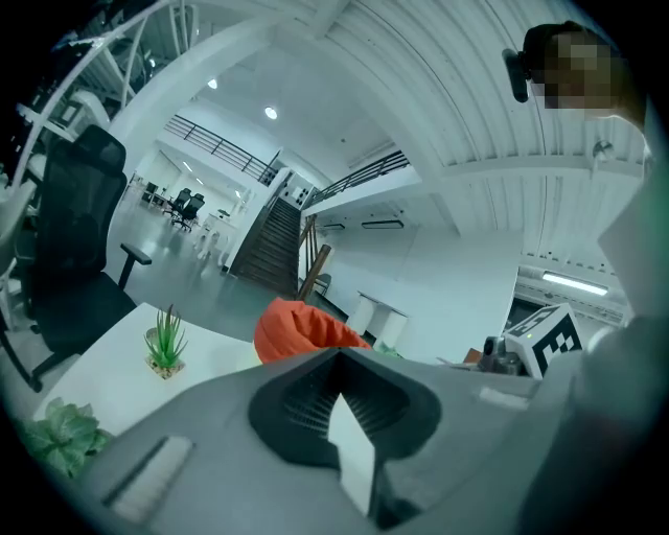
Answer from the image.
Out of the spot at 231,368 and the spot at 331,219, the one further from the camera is the spot at 331,219.
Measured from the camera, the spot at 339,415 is 0.27 meters away.
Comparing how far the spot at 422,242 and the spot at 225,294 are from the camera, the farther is the spot at 422,242.
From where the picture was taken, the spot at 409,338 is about 2.25 meters away.
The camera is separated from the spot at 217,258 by 2.56 meters.
